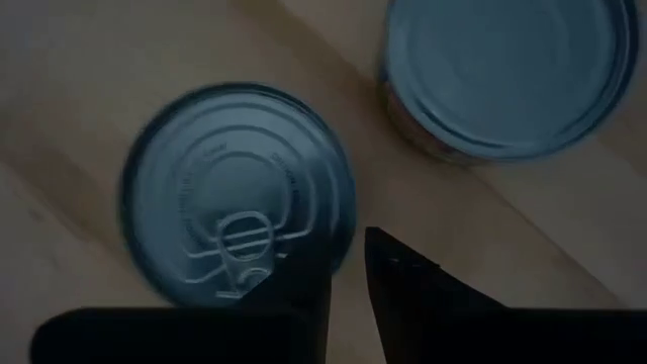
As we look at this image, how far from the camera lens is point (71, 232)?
149 mm

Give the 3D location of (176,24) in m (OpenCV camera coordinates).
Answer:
(-0.067, -0.072, 0.146)

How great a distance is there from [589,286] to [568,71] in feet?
0.299

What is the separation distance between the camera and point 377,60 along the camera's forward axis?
0.141 meters

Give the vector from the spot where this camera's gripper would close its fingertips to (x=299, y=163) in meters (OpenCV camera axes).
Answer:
(-0.020, -0.027, 0.010)

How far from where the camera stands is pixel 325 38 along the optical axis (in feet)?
0.467

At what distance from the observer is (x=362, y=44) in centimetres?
14.1

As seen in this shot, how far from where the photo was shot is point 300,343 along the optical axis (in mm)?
41

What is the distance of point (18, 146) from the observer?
15.0 centimetres

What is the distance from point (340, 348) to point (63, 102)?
0.549 feet

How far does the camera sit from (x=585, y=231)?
136 millimetres

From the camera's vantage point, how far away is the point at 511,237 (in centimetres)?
13.8

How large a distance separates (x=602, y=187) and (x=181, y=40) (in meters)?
0.192

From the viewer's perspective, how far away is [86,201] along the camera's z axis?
14.8cm

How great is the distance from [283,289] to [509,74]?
0.321 ft

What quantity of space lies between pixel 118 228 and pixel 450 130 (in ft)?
0.477

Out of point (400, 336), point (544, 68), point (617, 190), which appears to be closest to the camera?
point (400, 336)

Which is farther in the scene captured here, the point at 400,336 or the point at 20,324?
the point at 20,324

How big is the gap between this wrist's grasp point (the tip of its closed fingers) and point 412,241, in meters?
0.041

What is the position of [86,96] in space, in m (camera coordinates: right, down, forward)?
(-0.110, -0.040, 0.148)

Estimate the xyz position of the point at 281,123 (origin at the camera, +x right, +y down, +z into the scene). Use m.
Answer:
(-0.016, -0.022, 0.119)

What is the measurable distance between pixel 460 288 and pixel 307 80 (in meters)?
0.108

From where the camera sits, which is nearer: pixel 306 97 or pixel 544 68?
pixel 544 68

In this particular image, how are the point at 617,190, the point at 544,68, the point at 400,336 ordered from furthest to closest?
the point at 617,190, the point at 544,68, the point at 400,336

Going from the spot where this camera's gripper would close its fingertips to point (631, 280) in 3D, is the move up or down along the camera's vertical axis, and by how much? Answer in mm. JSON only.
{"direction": "down", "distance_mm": 21}

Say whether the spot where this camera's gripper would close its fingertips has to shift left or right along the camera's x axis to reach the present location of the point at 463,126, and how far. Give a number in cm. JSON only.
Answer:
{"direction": "right", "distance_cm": 3.5}

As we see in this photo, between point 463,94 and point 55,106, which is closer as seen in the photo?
point 463,94
